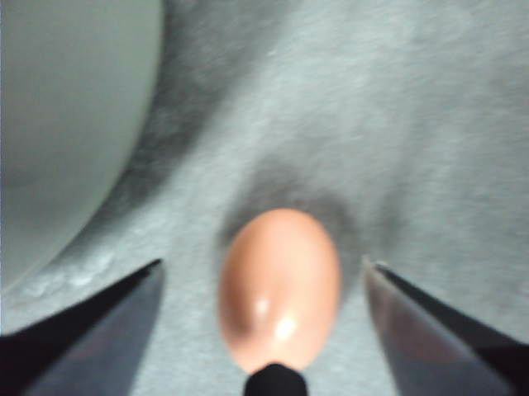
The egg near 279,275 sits fourteen millimetres from the gripper's fingertips.
